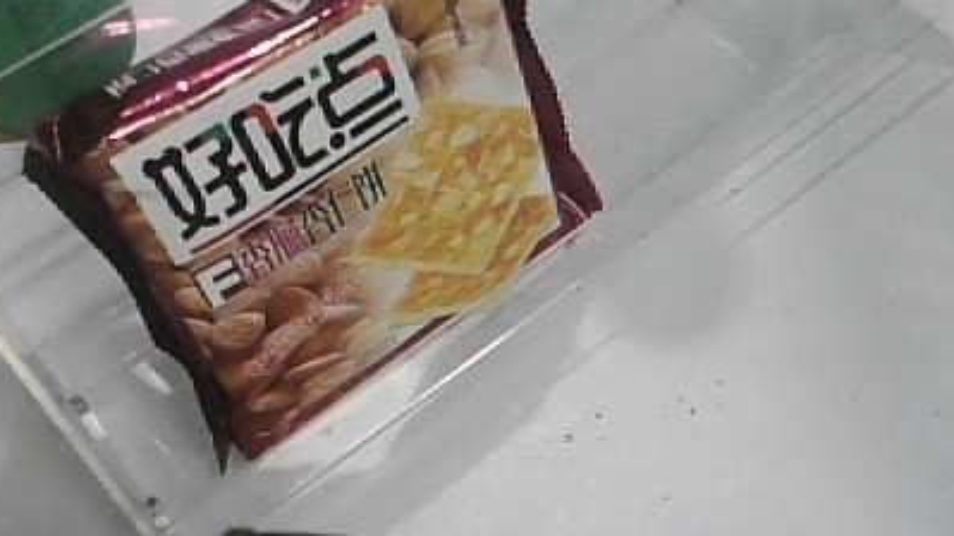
1. narrower than 9 centimeters, the maroon-edged packet? Write 1 for yes and 0 for no.
0
